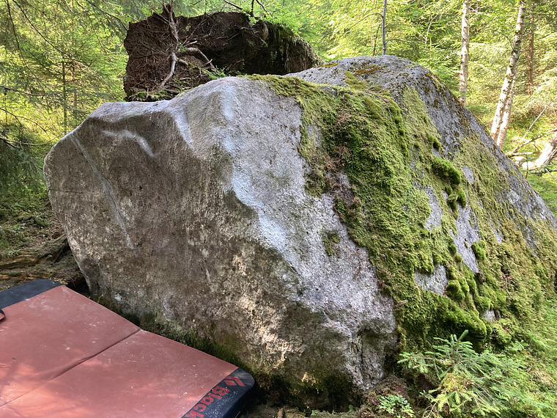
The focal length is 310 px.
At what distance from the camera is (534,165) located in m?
9.59

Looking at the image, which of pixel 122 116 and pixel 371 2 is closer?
pixel 122 116

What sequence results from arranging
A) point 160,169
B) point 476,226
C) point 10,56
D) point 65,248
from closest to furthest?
point 160,169, point 476,226, point 65,248, point 10,56

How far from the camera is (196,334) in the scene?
8.27 ft

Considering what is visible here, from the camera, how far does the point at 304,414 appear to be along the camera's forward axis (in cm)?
207

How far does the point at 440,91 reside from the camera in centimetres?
382

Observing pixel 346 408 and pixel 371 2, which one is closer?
pixel 346 408

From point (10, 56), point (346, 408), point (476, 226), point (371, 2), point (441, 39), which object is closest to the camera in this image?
point (346, 408)

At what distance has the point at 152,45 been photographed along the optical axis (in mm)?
5621

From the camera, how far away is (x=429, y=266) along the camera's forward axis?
97.3 inches

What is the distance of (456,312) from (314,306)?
4.14ft

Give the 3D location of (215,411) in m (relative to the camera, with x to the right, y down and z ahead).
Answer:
(-0.39, 1.24, 1.91)

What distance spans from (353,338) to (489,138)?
405 centimetres

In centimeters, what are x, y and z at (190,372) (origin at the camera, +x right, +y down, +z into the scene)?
(-63, 117, 222)

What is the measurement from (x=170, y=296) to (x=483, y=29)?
13559 mm

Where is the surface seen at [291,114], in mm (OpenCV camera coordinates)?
(101, -747, 2455)

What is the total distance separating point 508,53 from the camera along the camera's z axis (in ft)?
37.1

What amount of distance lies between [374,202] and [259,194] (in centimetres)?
101

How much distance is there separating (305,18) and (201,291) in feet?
25.2

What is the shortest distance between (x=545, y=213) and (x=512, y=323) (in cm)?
302

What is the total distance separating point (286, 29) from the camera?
20.0 feet

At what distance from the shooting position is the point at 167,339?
8.48 ft

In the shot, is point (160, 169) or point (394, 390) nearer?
point (394, 390)
